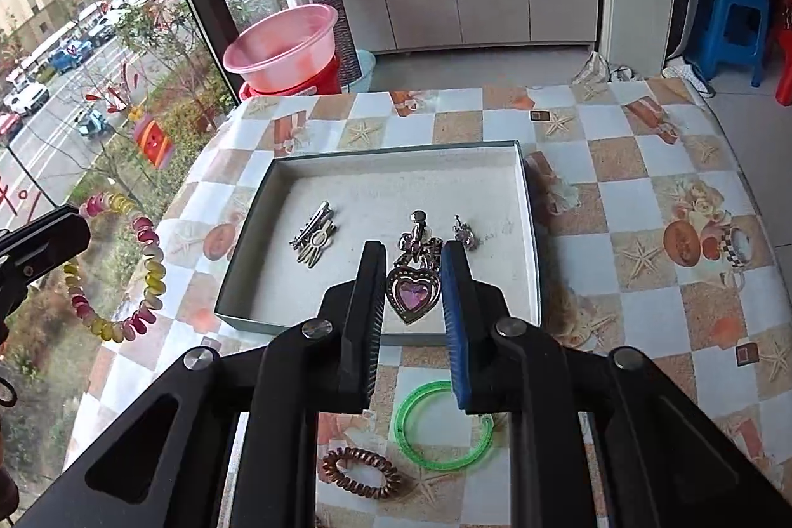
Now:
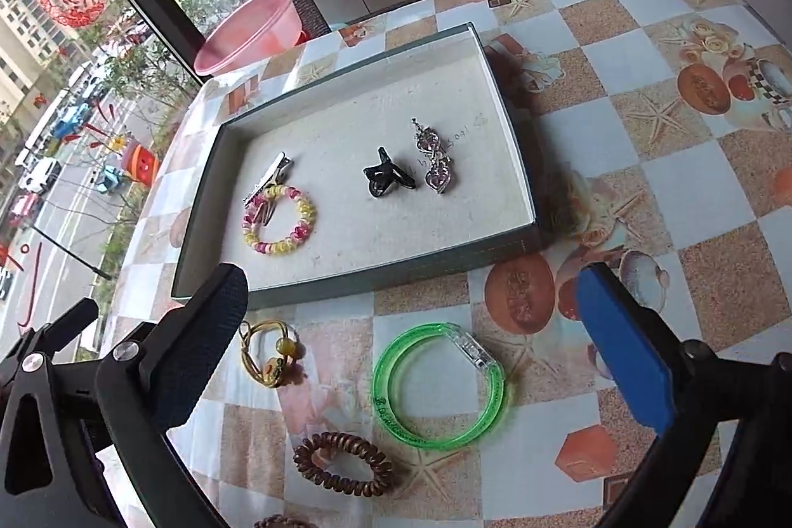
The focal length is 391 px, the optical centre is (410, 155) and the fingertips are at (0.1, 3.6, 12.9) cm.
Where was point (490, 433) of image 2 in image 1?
[476, 464]
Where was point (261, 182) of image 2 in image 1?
[307, 226]
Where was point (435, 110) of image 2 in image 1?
[471, 207]
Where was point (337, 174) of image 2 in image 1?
[377, 237]
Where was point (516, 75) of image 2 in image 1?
[541, 194]
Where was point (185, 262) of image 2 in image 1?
[229, 281]
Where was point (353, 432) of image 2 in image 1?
[370, 450]
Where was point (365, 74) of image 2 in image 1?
[415, 157]
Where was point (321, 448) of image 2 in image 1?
[341, 459]
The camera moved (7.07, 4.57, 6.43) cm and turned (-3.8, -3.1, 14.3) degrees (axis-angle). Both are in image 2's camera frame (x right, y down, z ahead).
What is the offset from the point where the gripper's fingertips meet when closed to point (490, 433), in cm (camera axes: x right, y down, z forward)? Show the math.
In image 1: (476, 464)
Lens distortion: too large to triangulate
Estimated depth ≈ 16.4 cm
Right of the camera ≈ 4.2 cm
Down from the camera ≈ 14.6 cm
From the fingertips = (right, down, depth) − fingertips = (4.2, 14.6, 16.4) − (0.1, 3.6, 12.9) = (4.1, 11.0, 3.5) cm
If I closed now, would that point be between the fingertips? no
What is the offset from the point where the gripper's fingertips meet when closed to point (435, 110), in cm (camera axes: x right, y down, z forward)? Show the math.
In image 1: (471, 207)
Lens distortion: small
Corrected for the turn = (471, 207) rotated by (3.8, 3.1, -14.3) degrees = (500, 162)
Disparity in x = 500 − 435 = 65 px
Pixels from centre = 500 − 410 = 90 px
Depth = (focal length × move right − pixels from centre × move ahead) ÷ disparity = (391 × 7.07 − 90 × 6.43) ÷ 65 = (2764.37 − 578.7) ÷ 65 = 2185.67 ÷ 65 = 33.6 cm
Right of the camera = (x − centre x) × depth ÷ focal length = (435 − 410) × 33.6 ÷ 391 = 2.1 cm
Down from the camera = (y − centre y) × depth ÷ focal length = (110 − 155) × 33.6 ÷ 391 = -3.9 cm
From the fingertips = (right, down, depth) − fingertips = (2.1, -3.9, 33.6) − (0.1, 3.6, 12.9) = (2.0, -7.5, 20.7) cm
If I closed now, would that point be between the fingertips? no
